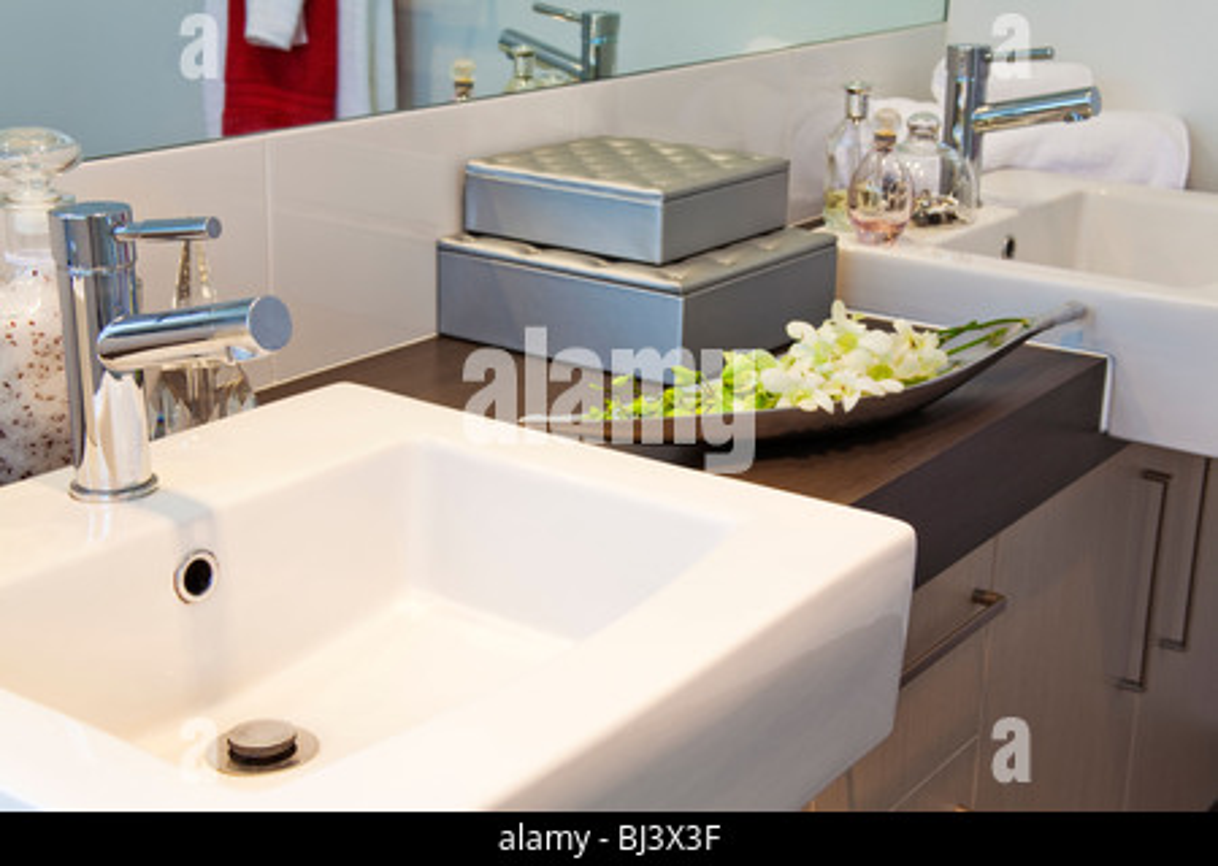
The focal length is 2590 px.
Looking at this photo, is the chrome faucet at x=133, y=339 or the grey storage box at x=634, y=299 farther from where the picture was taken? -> the grey storage box
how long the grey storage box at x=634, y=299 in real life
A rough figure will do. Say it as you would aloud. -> twenty-nine centimetres
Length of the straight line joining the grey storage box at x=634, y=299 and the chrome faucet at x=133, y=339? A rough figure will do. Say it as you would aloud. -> forty-eight centimetres
